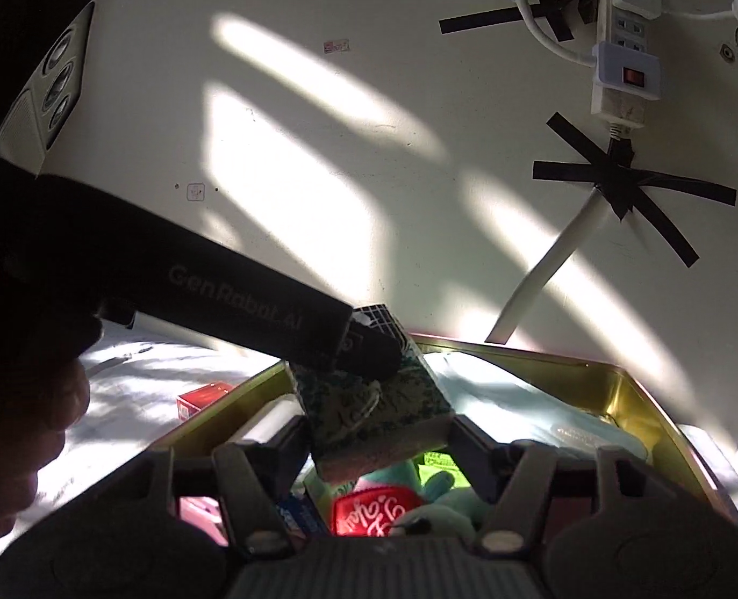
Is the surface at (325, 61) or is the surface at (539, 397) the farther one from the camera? the surface at (325, 61)
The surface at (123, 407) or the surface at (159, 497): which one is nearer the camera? the surface at (159, 497)
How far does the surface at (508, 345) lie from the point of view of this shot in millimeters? 406mm
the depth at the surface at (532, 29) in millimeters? 275mm
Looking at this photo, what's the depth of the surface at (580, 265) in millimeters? 365mm
